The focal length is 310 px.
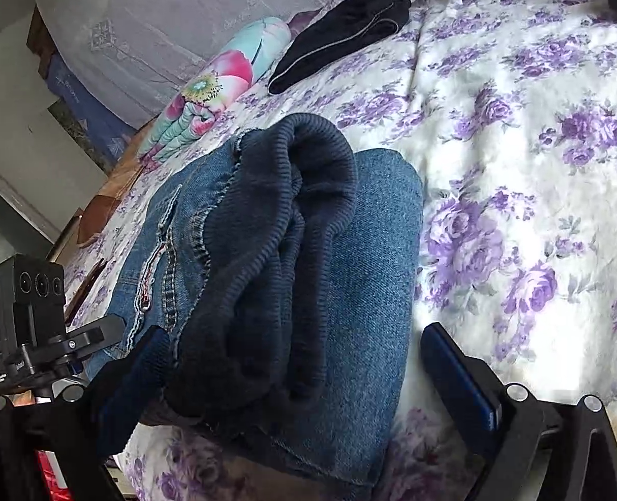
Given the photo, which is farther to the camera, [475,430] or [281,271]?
[281,271]

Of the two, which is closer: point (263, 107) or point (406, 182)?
point (406, 182)

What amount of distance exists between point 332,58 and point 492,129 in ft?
1.190

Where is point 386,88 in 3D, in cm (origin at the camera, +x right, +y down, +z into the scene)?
(7.2, -14.7, 25.2)

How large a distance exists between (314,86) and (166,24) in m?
0.813

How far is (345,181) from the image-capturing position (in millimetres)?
113

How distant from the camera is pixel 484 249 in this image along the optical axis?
0.113 m

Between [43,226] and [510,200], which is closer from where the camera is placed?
[510,200]

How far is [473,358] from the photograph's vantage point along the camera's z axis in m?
0.083

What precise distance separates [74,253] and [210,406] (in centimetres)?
128.5

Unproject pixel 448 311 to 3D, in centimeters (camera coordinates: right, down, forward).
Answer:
(5.3, 2.3, 11.0)

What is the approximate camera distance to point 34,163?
1286mm

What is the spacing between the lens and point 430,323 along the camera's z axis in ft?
0.345

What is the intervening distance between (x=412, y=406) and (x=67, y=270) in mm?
1174

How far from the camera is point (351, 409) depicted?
0.300 ft

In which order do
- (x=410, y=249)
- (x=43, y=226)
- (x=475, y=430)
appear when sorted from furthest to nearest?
(x=43, y=226), (x=410, y=249), (x=475, y=430)

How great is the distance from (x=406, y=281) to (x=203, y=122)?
0.615m

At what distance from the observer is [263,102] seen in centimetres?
50.2

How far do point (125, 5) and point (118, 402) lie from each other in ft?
4.051

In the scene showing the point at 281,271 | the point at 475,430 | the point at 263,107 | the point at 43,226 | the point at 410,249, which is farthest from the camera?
the point at 43,226

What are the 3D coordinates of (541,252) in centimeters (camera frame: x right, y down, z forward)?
(8.9, 0.1, 9.5)

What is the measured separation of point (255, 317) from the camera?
0.089 metres

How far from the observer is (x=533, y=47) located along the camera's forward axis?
15.5 cm
